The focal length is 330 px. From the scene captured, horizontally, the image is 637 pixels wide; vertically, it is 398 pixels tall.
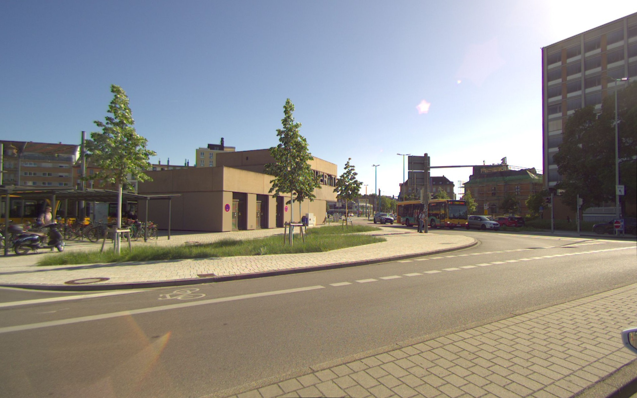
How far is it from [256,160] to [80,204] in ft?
49.4

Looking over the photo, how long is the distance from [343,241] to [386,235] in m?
6.23

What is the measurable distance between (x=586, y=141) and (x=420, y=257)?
46.5 m

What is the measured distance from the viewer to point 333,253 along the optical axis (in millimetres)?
10663

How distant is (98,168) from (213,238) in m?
7.27

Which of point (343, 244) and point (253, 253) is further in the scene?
point (343, 244)

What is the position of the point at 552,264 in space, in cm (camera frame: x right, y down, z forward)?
(620, 163, 874)

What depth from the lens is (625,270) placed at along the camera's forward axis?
7666mm

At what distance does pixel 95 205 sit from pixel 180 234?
852 cm

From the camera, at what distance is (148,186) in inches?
1043

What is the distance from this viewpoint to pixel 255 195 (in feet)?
91.4

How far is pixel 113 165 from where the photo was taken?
11.6 metres

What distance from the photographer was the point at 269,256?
1024 cm

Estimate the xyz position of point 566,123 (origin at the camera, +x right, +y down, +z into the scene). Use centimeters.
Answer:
(3421, -1048, 4551)

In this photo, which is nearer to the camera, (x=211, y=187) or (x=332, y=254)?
(x=332, y=254)

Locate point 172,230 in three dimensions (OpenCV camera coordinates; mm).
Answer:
(-10259, 1928, 22603)

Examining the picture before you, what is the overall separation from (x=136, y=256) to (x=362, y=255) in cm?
735

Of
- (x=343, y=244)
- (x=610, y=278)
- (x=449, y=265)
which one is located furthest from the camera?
(x=343, y=244)

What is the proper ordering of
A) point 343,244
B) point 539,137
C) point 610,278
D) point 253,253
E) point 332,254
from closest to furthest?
1. point 610,278
2. point 332,254
3. point 253,253
4. point 343,244
5. point 539,137

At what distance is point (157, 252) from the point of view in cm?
1111

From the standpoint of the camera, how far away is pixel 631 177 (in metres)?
38.2

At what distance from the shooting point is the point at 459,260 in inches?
377
